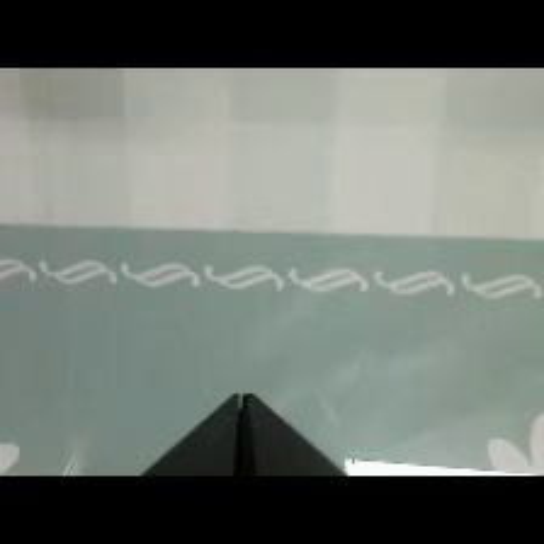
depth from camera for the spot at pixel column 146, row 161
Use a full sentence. Relative to the camera, the spot at pixel column 146, row 161 sits at a depth of 23.1 centimetres.
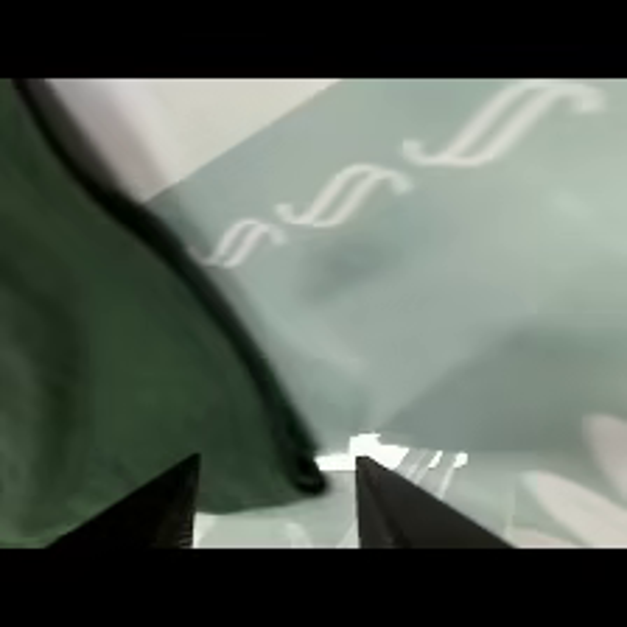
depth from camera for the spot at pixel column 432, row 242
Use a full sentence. Relative to the camera, the spot at pixel column 432, row 242 sits at a depth of 13.1 centimetres.
